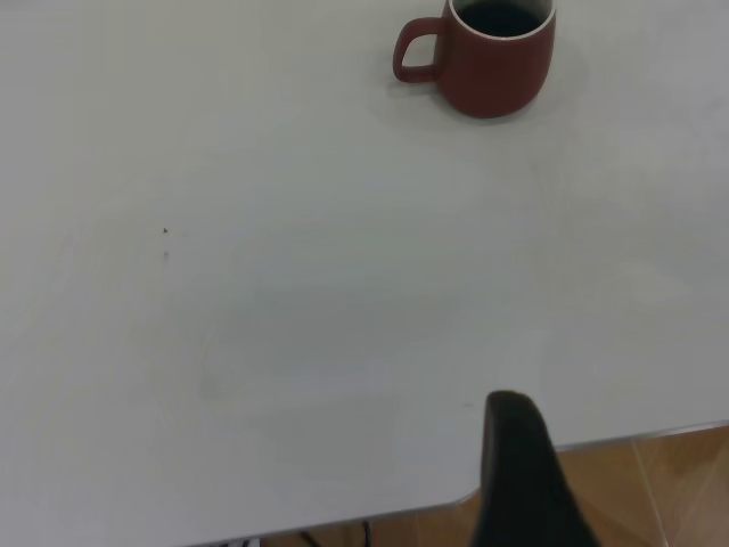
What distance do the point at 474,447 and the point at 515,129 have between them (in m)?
0.27

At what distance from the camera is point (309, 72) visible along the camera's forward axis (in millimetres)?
606

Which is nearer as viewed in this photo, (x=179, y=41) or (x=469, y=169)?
(x=469, y=169)

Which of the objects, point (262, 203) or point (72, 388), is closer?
point (72, 388)

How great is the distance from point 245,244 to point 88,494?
20.4cm

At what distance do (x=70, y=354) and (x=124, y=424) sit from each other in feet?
0.23

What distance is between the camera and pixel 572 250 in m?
0.53

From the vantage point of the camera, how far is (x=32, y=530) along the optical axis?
1.477 ft

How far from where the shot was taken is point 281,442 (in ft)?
1.54

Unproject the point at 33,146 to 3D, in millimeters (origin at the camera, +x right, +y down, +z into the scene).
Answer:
(-278, -112, 579)

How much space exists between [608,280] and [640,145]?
12.7cm

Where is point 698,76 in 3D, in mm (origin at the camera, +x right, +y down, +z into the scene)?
(275, -173, 593)

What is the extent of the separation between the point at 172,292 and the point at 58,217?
0.12 metres

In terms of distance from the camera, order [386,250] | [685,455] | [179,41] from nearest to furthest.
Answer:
[386,250]
[179,41]
[685,455]

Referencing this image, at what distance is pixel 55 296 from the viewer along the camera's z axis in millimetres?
520

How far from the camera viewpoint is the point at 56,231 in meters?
0.54

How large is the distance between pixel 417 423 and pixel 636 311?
7.01 inches

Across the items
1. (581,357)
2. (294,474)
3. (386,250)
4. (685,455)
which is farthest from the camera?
(685,455)

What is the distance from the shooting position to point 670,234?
0.53 meters

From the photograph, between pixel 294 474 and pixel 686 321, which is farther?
pixel 686 321

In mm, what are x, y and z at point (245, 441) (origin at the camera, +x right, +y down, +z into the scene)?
(-85, 108, 471)

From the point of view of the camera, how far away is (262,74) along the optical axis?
0.61 m

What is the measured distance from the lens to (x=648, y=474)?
50.59 inches
